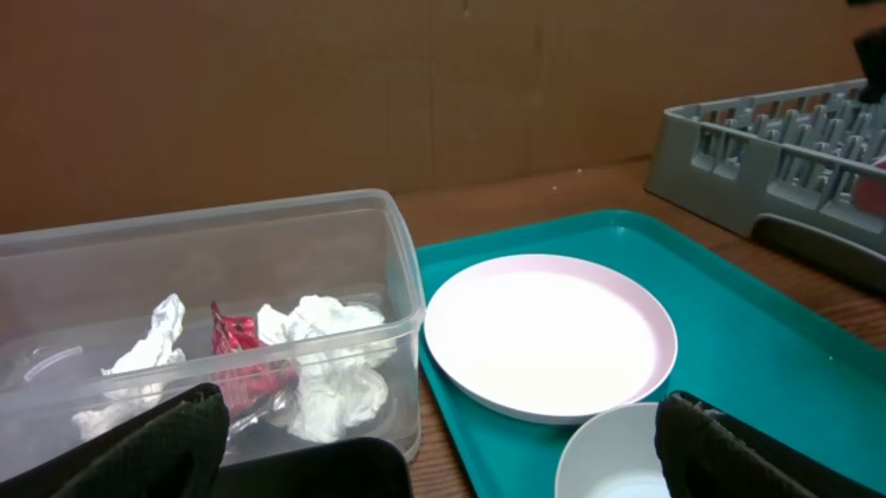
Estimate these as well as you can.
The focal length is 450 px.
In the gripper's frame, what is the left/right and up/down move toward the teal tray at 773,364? right: 24.0 centimetres, down: 14.5 centimetres
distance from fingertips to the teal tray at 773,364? 33.6 centimetres
